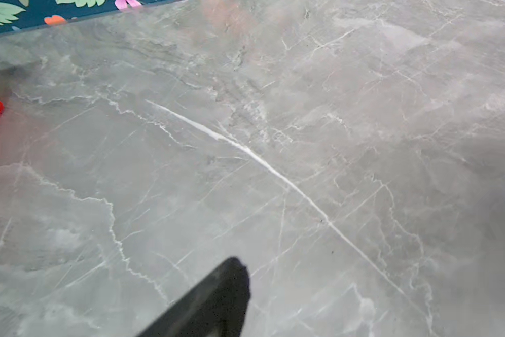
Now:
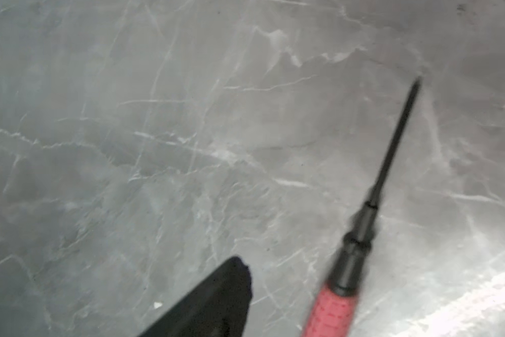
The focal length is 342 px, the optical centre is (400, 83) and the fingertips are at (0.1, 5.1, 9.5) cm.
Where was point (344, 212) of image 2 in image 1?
out of view
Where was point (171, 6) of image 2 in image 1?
[301, 222]
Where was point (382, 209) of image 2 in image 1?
out of view
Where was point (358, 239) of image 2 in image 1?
out of view
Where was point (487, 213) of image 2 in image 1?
out of view
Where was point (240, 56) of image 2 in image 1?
[328, 301]
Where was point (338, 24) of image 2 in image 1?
[421, 329]
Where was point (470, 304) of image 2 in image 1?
out of view
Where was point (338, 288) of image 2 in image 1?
out of view
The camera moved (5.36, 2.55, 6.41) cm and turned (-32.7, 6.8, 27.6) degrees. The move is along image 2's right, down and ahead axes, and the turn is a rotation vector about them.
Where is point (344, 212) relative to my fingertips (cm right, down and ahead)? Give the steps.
In image 1: out of view, so can't triangulate
Depth ≈ 18.6 cm
Right of the camera ≈ -3.1 cm
Down from the camera ≈ 6.5 cm
Offset = (right, down, depth) − fingertips = (-3.1, 6.5, 18.6) − (0.1, 5.1, 9.5) = (-3.2, 1.4, 9.1) cm
Between the fingers? no
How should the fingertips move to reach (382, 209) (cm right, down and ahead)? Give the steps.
In image 1: out of view, so can't triangulate
Depth ≈ 18.1 cm
Right of the camera ≈ -0.9 cm
Down from the camera ≈ 6.2 cm
Offset = (right, down, depth) − fingertips = (-0.9, 6.2, 18.1) − (0.1, 5.1, 9.5) = (-1.0, 1.1, 8.6) cm
Between the fingers? no
